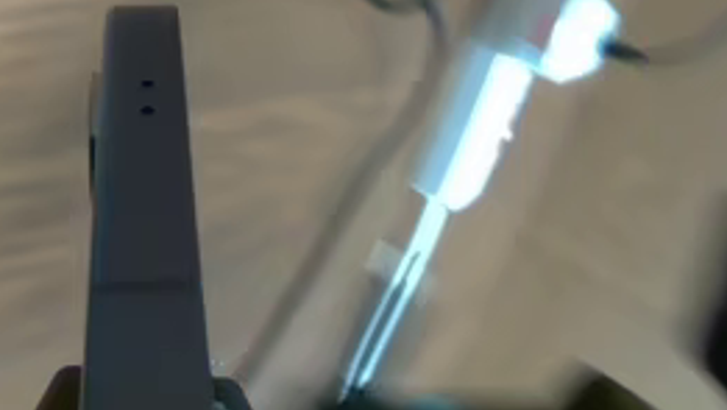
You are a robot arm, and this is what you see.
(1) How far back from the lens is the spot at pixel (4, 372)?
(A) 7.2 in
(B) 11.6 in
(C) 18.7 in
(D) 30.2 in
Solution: B
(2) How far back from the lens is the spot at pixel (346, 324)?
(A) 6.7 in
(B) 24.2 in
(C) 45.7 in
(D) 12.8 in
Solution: B
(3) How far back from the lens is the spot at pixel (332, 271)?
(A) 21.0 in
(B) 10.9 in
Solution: A
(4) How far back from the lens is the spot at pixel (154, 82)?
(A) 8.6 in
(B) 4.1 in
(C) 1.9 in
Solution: B
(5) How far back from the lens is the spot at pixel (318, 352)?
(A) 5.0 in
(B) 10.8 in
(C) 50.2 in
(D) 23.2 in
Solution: D
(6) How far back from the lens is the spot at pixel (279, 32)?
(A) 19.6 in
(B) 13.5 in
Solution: B
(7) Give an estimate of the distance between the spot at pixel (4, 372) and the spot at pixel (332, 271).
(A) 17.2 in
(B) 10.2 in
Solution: B
